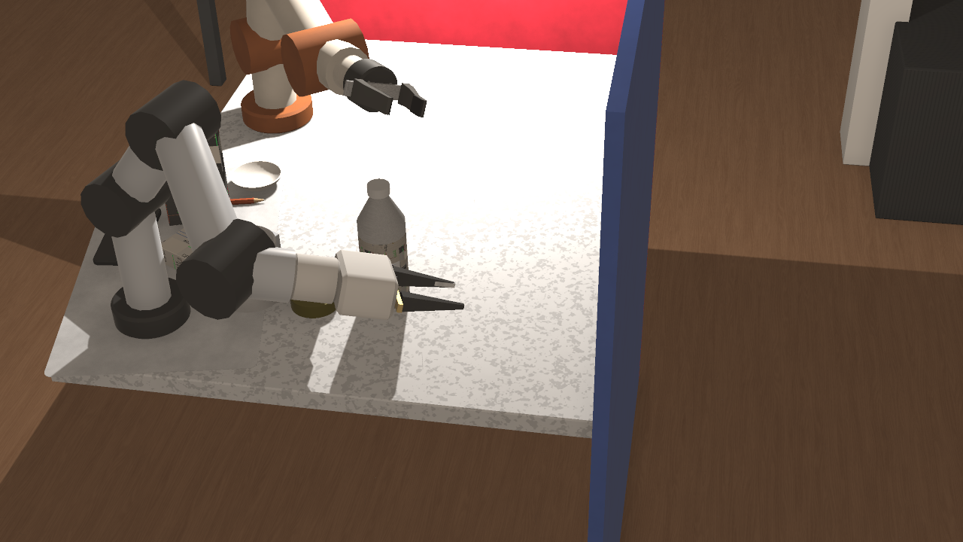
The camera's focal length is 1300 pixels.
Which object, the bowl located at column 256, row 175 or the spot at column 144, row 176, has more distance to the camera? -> bowl located at column 256, row 175
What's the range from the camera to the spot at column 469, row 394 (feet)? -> 5.4
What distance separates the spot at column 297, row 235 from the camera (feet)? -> 6.3
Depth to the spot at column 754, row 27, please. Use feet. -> 13.9
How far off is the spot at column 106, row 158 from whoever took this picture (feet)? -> 12.0
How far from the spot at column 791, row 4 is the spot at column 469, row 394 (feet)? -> 10.2
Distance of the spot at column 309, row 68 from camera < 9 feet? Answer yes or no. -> yes
